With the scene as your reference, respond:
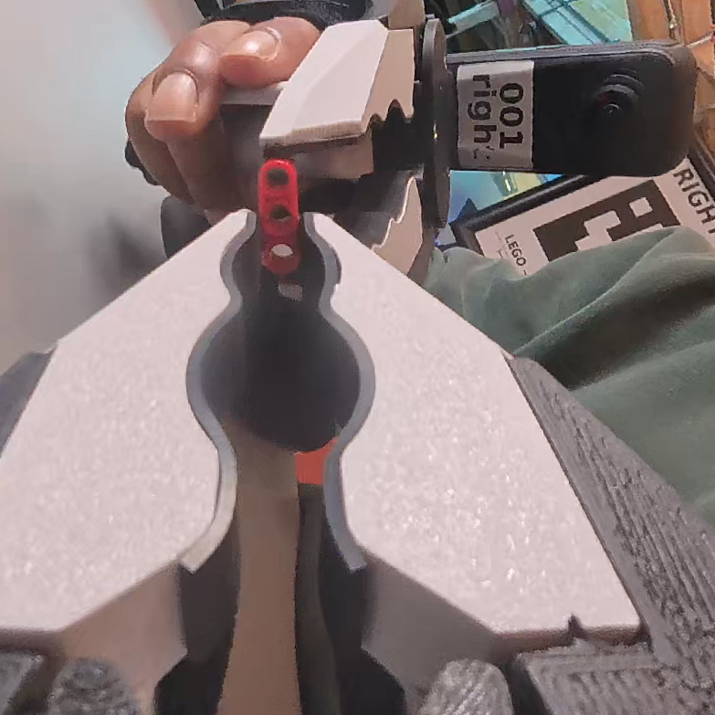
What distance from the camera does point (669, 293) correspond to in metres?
0.39

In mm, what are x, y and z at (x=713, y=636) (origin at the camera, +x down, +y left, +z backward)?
(23, -30, -70)

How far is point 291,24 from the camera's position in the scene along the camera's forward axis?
203mm

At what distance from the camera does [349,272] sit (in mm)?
113

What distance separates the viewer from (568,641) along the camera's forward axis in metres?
0.07

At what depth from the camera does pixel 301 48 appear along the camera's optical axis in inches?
7.77

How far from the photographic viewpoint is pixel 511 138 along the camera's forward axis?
0.28m

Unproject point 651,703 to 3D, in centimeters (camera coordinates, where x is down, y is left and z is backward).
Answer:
(2.7, -2.3, -6.5)

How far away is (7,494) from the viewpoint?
2.95 inches

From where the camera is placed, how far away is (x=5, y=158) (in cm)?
21.8

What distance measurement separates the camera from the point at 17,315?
0.648 feet
